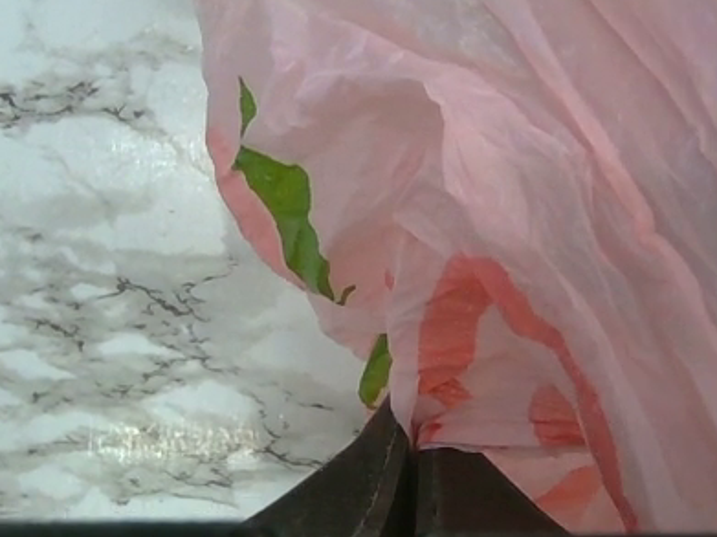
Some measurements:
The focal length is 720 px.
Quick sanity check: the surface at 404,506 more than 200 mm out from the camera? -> no
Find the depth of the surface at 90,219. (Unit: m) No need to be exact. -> About 0.29 m.
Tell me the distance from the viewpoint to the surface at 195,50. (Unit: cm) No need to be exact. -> Looks like 29 cm.
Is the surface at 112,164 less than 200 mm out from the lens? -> no
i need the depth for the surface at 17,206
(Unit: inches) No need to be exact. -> It's roughly 11 in from the lens.
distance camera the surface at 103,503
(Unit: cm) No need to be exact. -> Somewhere near 29 cm.
